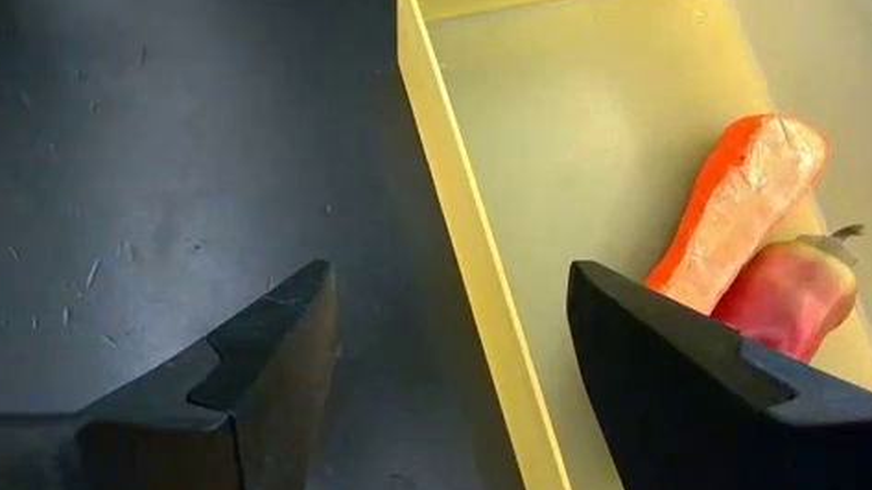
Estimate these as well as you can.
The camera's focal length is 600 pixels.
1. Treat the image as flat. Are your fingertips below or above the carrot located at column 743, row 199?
below
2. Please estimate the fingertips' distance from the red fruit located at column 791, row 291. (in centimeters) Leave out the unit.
17.4
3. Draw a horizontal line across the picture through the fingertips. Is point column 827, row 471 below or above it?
below
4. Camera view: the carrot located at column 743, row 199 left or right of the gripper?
right
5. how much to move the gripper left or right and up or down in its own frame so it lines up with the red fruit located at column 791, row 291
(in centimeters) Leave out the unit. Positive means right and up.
13.1, -5.8
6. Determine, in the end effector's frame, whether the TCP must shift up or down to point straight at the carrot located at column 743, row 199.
down
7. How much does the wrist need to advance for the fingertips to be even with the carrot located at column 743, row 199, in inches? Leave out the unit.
4.7
